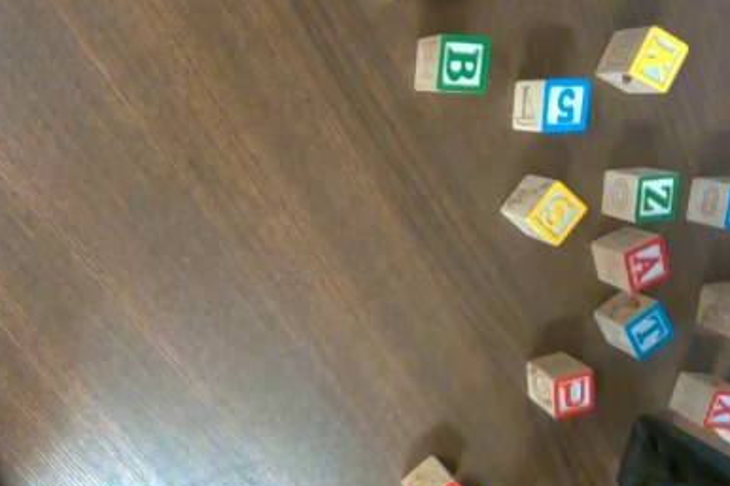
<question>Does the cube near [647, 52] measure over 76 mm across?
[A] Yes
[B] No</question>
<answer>B</answer>
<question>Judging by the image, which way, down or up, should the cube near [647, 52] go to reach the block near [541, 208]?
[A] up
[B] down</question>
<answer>B</answer>
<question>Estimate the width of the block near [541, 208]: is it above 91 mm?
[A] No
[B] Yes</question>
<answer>A</answer>
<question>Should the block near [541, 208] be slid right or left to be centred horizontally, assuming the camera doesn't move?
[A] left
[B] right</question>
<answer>A</answer>
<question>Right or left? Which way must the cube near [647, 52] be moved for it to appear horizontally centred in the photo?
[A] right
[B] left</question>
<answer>B</answer>
